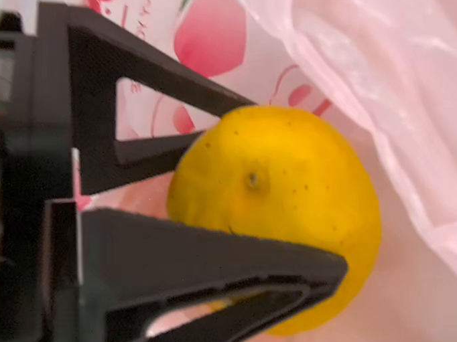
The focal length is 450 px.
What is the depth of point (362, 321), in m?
0.198
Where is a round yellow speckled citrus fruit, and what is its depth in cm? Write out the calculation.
Location: (275, 225)
Opposite edges: (212, 127), (357, 294)
Apparent size = √((357 − 212)² + (294 − 127)²) = 221 px
Real size ≈ 6.9 cm
Distance = focal length × real size ÷ apparent size = 450 × 6.9 ÷ 221 = 14.0 cm
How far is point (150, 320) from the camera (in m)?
0.102
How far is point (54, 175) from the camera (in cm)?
10.2
